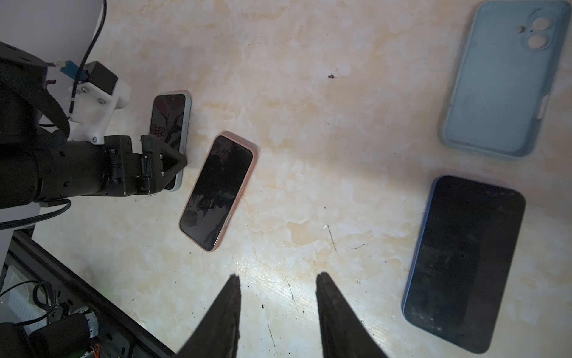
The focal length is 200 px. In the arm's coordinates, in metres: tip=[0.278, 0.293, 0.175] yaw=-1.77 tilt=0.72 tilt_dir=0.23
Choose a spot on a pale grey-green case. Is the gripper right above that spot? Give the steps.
Pale grey-green case: pixel (507, 71)
Going straight down, the gripper lands at: (320, 237)
Gap right in the image: about 0.197 m
Gap up in the image: about 0.162 m
Image right, in the arm's axes = (cos(yaw), sin(yaw)) = (cos(-1.77), sin(-1.77)) = (-0.198, -0.980)
Image up, in the arm's axes = (-sin(yaw), cos(yaw)) = (0.980, -0.198)
Move = gap right * image right + gap up * image up = 0.197 * (-0.198, -0.980) + 0.162 * (0.980, -0.198) = (0.120, -0.225) m
New position = tip + move = (0.278, 0.293) + (0.120, -0.225) = (0.398, 0.068) m
Distance to move = sqrt(0.120^2 + (-0.225)^2) = 0.255 m
Lined up (within 0.02 m)? 0.255 >= 0.02, so no
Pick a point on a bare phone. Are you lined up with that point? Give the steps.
Bare phone: pixel (171, 103)
Going straight down, the gripper lands at: (320, 237)
Gap right in the image: about -0.231 m
Gap up in the image: about 0.192 m
Image right, in the arm's axes = (cos(yaw), sin(yaw)) = (cos(-1.77), sin(-1.77)) = (-0.198, -0.980)
Image up, in the arm's axes = (-sin(yaw), cos(yaw)) = (0.980, -0.198)
Move = gap right * image right + gap up * image up = -0.231 * (-0.198, -0.980) + 0.192 * (0.980, -0.198) = (0.234, 0.188) m
New position = tip + move = (0.278, 0.293) + (0.234, 0.188) = (0.512, 0.481) m
Distance to move = sqrt(0.234^2 + 0.188^2) = 0.300 m
Lined up (within 0.02 m)? 0.300 >= 0.02, so no
